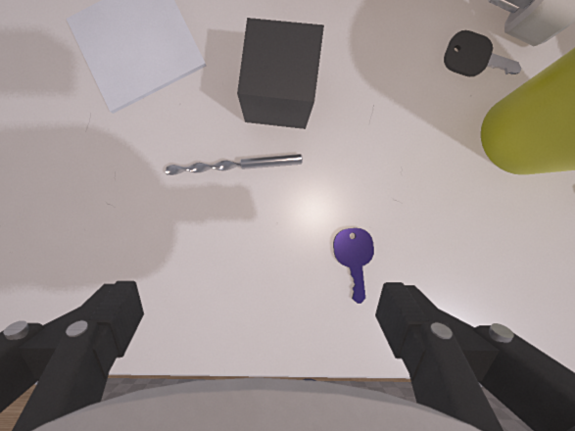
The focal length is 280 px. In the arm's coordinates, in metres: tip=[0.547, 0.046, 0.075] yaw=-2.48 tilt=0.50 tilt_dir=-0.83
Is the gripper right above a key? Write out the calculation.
Key: pixel (355, 257)
Spot straight below the gripper: (266, 263)
Gap right in the image ≈ 0.055 m
Gap up in the image ≈ 0.005 m
Image right, in the arm's axes = (cos(yaw), sin(yaw)) = (cos(-2.48), sin(-2.48)) = (-0.789, -0.614)
Image up, in the arm's axes = (-sin(yaw), cos(yaw)) = (0.614, -0.789)
Move = gap right × image right + gap up × image up = 0.055 × (-0.789, -0.614) + 0.005 × (0.614, -0.789) = (-0.040, -0.038) m
New position = tip + move = (0.547, 0.046) + (-0.040, -0.038) = (0.507, 0.008) m
Distance to move = √((-0.040)² + (-0.038)²) = 0.055 m
Lined up (within 0.02 m)? 0.055 ≥ 0.02, so no
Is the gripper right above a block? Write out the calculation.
Block: pixel (279, 71)
Spot straight below the gripper: (266, 263)
Gap right in the image ≈ 0.007 m
Gap up in the image ≈ 0.102 m
Image right, in the arm's axes = (cos(yaw), sin(yaw)) = (cos(-2.48), sin(-2.48)) = (-0.789, -0.614)
Image up, in the arm's axes = (-sin(yaw), cos(yaw)) = (0.614, -0.789)
Move = gap right × image right + gap up × image up = 0.007 × (-0.789, -0.614) + 0.102 × (0.614, -0.789) = (0.057, -0.085) m
New position = tip + move = (0.547, 0.046) + (0.057, -0.085) = (0.604, -0.039) m
Distance to move = √(0.057² + (-0.085)²) = 0.102 m
Lined up (within 0.02 m)? 0.102 ≥ 0.02, so no
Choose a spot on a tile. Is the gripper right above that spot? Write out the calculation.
Tile: pixel (135, 43)
Spot straight below the gripper: (266, 263)
Gap right in the image ≈ -0.086 m
Gap up in the image ≈ 0.143 m
Image right, in the arm's axes = (cos(yaw), sin(yaw)) = (cos(-2.48), sin(-2.48)) = (-0.789, -0.614)
Image up, in the arm's axes = (-sin(yaw), cos(yaw)) = (0.614, -0.789)
Move = gap right × image right + gap up × image up = -0.086 × (-0.789, -0.614) + 0.143 × (0.614, -0.789) = (0.156, -0.060) m
New position = tip + move = (0.547, 0.046) + (0.156, -0.060) = (0.703, -0.014) m
Distance to move = √(0.156² + (-0.060)²) = 0.167 m
Lined up (within 0.02 m)? 0.167 ≥ 0.02, so no
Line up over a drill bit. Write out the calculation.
Drill bit: pixel (241, 164)
Spot straight below the gripper: (266, 263)
Gap right in the image ≈ -0.016 m
Gap up in the image ≈ 0.063 m
Image right, in the arm's axes = (cos(yaw), sin(yaw)) = (cos(-2.48), sin(-2.48)) = (-0.789, -0.614)
Image up, in the arm's axes = (-sin(yaw), cos(yaw)) = (0.614, -0.789)
Move = gap right × image right + gap up × image up = -0.016 × (-0.789, -0.614) + 0.063 × (0.614, -0.789) = (0.051, -0.040) m
New position = tip + move = (0.547, 0.046) + (0.051, -0.040) = (0.598, 0.006) m
Distance to move = √(0.051² + (-0.040)²) = 0.065 m
Lined up to begin with (within 0.02 m)? 0.065 ≥ 0.02, so no
